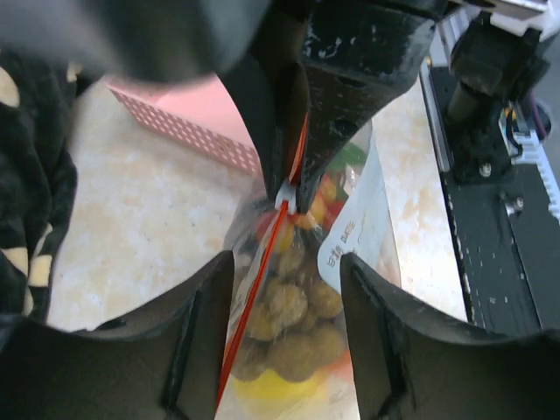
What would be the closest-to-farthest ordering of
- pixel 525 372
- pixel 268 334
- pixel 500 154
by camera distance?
pixel 525 372 → pixel 268 334 → pixel 500 154

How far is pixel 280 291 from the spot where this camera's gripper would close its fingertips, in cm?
4.0

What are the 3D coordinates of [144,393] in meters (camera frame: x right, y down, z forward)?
(-0.026, 0.034, 0.063)

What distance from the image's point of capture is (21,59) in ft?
1.288

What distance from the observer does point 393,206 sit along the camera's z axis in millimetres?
412

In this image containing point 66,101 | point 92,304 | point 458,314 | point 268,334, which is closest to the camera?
point 268,334

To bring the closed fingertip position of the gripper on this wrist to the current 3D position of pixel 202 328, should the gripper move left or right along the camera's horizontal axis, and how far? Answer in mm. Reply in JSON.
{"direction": "left", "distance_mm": 24}

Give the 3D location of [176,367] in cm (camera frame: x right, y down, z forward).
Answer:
(-2.4, 3.4, 7.4)

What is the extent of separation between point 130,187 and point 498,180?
464 mm

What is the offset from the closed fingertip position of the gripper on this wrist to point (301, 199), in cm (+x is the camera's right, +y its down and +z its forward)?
(0.7, -2.4, 0.4)

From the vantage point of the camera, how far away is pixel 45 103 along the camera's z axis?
419 millimetres

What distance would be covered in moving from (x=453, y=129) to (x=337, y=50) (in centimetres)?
44.1

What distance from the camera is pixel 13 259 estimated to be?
0.365 m

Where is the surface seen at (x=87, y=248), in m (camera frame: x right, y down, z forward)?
(-0.242, 0.047, 0.417)

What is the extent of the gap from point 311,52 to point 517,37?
0.353 meters

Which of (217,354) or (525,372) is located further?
(217,354)

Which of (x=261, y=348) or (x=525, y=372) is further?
(x=261, y=348)

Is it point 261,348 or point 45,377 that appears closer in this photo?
point 45,377

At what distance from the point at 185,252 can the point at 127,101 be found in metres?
0.211

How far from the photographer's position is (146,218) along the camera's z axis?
430 millimetres

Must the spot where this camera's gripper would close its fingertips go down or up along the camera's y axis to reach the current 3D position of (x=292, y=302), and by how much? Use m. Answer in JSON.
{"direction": "down", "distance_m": 0.030}

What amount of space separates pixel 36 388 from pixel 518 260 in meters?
0.434

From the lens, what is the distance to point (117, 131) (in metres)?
0.499

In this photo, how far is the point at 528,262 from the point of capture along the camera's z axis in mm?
362

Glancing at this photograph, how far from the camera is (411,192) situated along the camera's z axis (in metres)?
0.418

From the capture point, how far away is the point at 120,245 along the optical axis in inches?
16.36

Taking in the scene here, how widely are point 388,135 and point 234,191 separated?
0.220m
